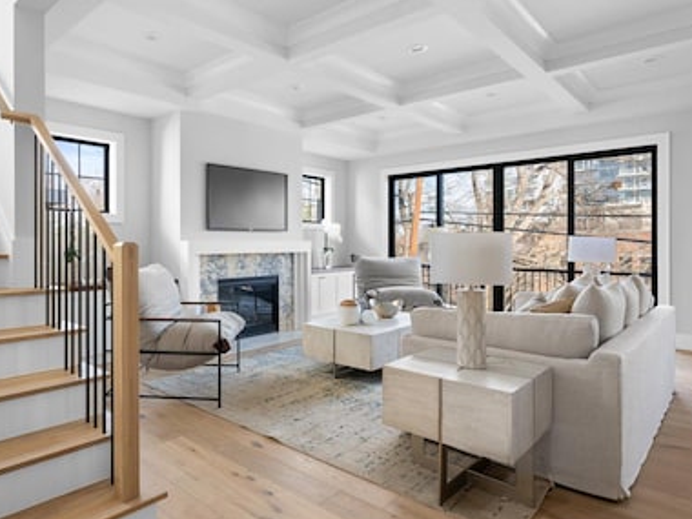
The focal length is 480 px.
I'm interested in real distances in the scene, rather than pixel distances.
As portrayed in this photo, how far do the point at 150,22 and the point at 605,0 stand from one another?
3.42 m

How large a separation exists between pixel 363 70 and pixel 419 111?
144 cm

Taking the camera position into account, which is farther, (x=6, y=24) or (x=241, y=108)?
(x=241, y=108)

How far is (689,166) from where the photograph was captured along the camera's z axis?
592cm

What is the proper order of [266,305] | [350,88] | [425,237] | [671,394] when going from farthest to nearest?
[425,237]
[266,305]
[350,88]
[671,394]

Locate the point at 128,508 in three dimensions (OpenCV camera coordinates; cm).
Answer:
(-84, 95, 172)

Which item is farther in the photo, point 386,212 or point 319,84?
point 386,212

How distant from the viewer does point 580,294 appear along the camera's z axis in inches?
117

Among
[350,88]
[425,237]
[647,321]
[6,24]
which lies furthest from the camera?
[425,237]

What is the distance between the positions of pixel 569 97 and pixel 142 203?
4.76 meters

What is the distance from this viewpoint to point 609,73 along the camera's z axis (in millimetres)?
5463

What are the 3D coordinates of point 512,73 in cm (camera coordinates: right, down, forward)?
(149, -175, 481)

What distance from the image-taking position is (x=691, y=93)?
5645mm

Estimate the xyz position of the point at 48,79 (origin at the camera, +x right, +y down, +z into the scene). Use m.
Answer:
(-2.67, -1.62, 3.78)

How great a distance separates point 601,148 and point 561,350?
4474mm

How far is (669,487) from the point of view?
272 cm

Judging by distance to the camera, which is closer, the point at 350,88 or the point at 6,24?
the point at 6,24

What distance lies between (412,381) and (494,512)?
63cm

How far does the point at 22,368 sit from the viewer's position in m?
1.96

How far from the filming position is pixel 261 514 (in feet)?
6.89

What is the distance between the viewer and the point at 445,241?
251cm

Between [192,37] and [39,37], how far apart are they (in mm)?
1657

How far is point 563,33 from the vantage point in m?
4.35
